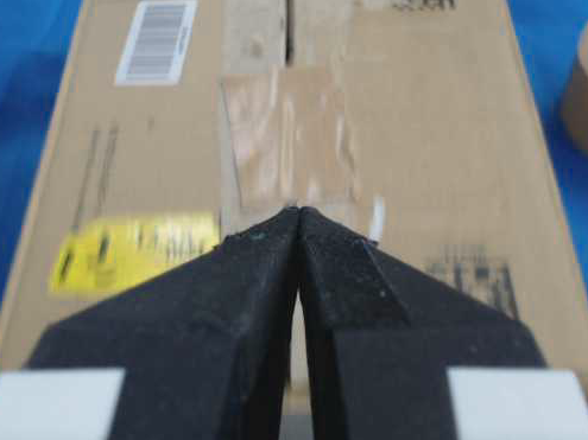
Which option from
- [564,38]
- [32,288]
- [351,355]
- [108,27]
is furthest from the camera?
[564,38]

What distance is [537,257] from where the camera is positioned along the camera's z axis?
0.245m

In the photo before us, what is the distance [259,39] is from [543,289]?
0.527ft

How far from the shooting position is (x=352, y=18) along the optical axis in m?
0.333

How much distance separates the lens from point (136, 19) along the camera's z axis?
1.113 feet

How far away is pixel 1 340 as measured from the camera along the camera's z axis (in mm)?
234

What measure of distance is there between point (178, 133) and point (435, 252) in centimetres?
10.7

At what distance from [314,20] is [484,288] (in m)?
0.153

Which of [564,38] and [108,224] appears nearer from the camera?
[108,224]

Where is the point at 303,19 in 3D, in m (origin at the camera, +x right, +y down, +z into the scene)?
(0.004, -0.089, 0.333)

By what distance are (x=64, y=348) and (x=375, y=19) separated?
0.941ft

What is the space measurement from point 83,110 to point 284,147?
0.279 feet

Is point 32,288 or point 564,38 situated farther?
point 564,38

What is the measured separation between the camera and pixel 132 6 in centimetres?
34.6

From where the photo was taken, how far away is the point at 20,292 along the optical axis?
0.804 ft

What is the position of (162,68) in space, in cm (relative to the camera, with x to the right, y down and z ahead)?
(-5.5, -6.4, 31.4)

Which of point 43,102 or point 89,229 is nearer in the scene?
point 89,229

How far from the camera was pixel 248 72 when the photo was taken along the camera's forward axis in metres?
0.308

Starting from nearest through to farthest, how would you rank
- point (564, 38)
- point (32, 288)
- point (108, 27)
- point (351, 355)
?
point (351, 355) < point (32, 288) < point (108, 27) < point (564, 38)

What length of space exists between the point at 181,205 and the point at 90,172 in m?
0.040

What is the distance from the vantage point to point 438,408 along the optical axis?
0.064 meters

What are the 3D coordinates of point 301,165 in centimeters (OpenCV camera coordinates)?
(0.3, -2.0, 27.3)

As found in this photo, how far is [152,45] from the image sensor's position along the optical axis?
1.067 feet
